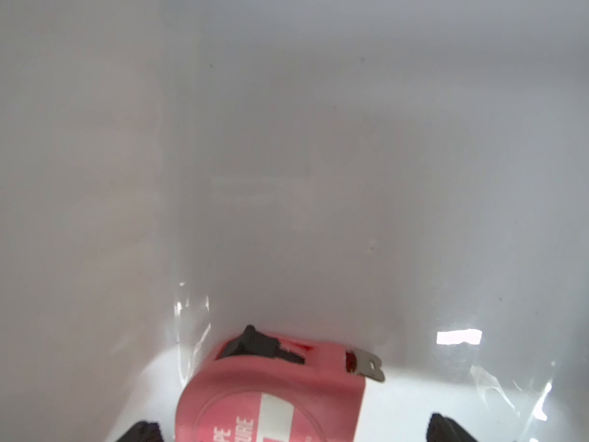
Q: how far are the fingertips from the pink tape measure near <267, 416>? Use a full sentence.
The pink tape measure near <267, 416> sits 10 millimetres from the gripper's fingertips.
